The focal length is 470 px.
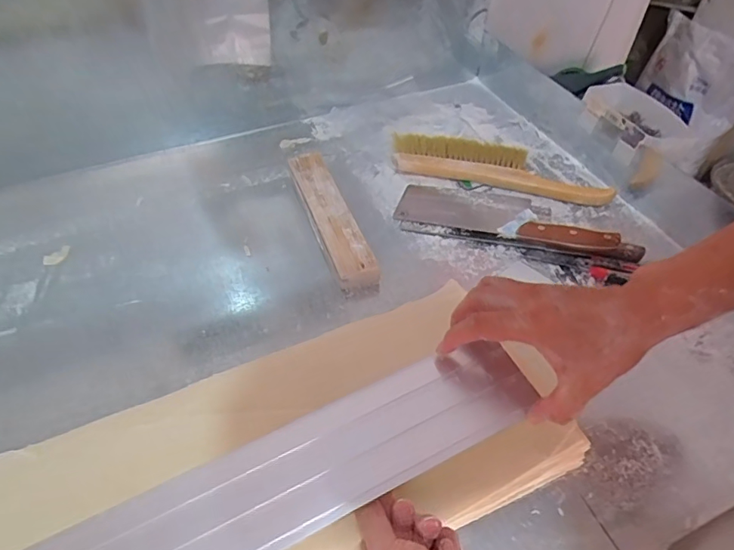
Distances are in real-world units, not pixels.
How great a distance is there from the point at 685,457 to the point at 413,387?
0.286 meters

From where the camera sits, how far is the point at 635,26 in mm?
1157

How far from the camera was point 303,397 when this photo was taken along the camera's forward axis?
1.594 ft

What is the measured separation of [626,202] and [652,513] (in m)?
0.484

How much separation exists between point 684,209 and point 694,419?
356 millimetres

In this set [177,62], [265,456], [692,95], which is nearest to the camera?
[265,456]

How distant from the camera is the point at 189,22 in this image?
0.714 metres

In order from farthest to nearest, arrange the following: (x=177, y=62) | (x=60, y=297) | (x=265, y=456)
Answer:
1. (x=177, y=62)
2. (x=60, y=297)
3. (x=265, y=456)

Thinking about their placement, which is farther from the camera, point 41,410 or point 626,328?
point 41,410

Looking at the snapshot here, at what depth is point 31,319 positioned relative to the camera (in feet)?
1.920

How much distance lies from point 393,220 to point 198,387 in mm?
372

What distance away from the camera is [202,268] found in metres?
0.651

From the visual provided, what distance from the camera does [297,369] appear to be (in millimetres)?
505

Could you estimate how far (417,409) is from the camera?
420 millimetres

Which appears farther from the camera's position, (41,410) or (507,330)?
(41,410)

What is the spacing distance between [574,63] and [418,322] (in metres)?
0.967

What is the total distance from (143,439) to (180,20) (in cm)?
58.0

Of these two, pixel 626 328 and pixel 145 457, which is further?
pixel 145 457

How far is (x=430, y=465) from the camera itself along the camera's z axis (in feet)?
1.273

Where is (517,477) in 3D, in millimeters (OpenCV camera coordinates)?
(137, 185, 433)

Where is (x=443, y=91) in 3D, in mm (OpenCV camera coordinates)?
(163, -391, 1010)

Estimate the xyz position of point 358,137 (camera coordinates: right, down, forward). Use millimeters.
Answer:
(-16, -258, 889)

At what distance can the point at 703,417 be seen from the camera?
0.499 m
